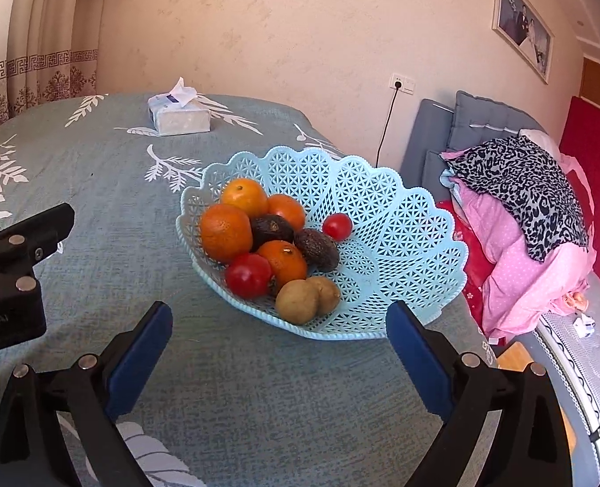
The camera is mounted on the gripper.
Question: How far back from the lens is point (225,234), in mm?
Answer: 159 millimeters or so.

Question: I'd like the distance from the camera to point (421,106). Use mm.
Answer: 1341 millimeters, roughly.

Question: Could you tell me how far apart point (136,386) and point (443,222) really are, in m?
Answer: It's about 0.237 meters.

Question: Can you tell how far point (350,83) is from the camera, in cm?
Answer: 119.1 centimeters or so.

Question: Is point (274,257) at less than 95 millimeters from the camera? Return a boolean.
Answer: false

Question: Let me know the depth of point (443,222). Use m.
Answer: Around 0.213 meters.

